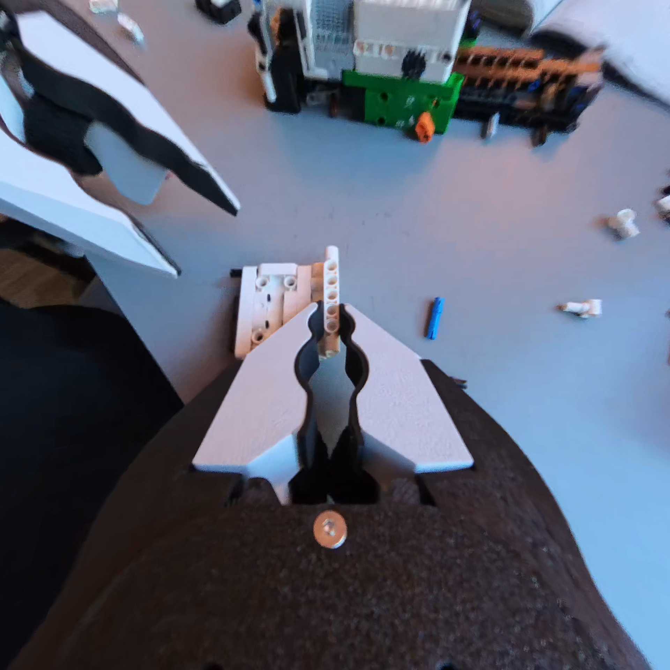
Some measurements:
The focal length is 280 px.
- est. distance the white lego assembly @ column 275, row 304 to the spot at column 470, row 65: 21 centimetres
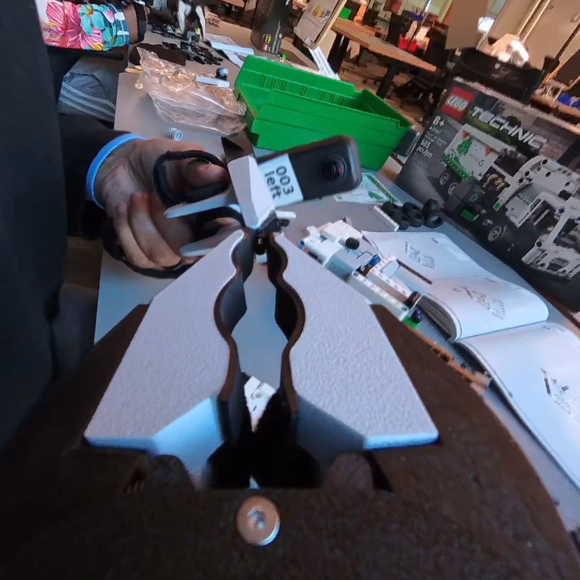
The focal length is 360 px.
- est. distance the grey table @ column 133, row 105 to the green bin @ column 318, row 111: 32 centimetres
